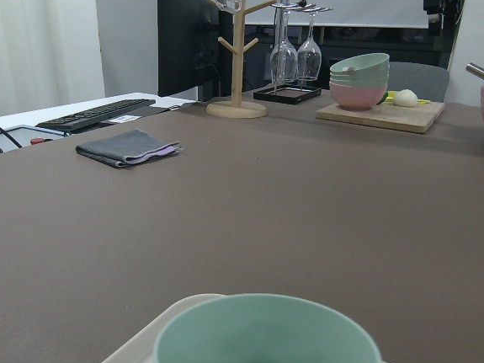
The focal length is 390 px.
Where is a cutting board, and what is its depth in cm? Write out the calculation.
Pixel: (417, 119)
Edges: (316, 117), (436, 117)
Apparent size = 436 - 316 = 120 px
Physical size: about 26.2 cm
Depth = focal length * physical size / apparent size = 390 * 26.2 / 120 = 85.2 cm
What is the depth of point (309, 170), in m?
0.58
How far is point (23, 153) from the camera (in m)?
0.62
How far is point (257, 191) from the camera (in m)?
0.50
